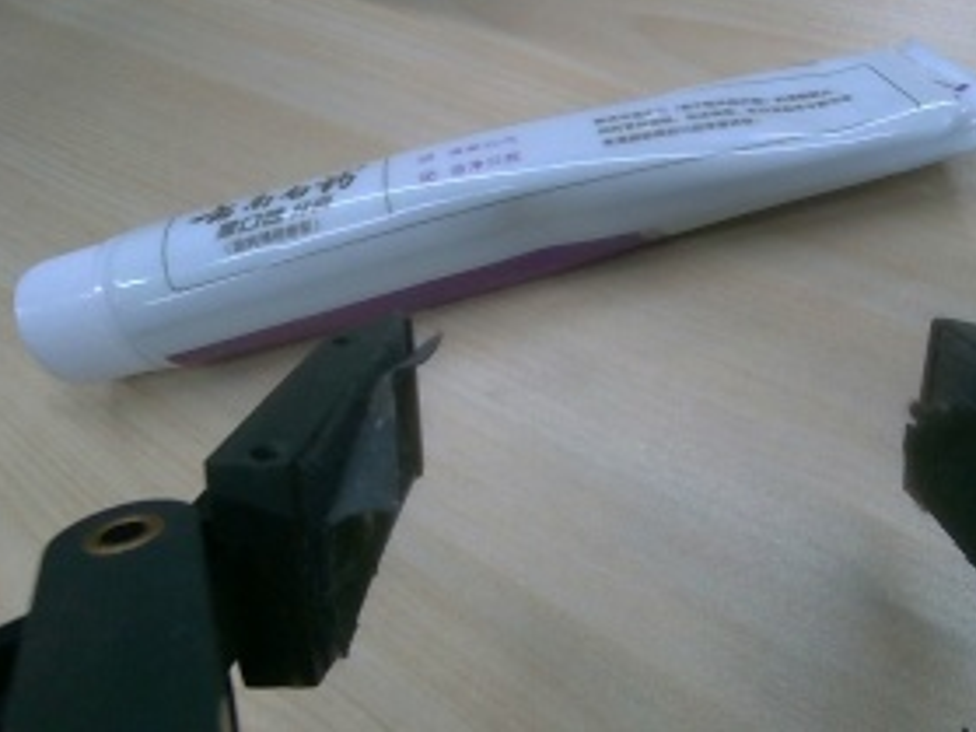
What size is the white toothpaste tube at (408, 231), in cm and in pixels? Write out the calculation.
Physical span: about 19.8 cm
Edges: (22, 339), (969, 75)
Span in the image = sqrt((969 - 22)^2 + (339 - 75)^2) = 983 px
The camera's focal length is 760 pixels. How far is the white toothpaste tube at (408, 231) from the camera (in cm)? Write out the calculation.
Depth = focal length * physical span / span in the image = 760 * 19.8 / 983 = 15.3 cm
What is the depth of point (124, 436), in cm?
16.2
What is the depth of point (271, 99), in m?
0.216
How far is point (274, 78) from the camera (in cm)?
22.1
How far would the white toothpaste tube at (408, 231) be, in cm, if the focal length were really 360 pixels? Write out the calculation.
Depth = focal length * physical span / span in the image = 360 * 19.8 / 983 = 7.3 cm
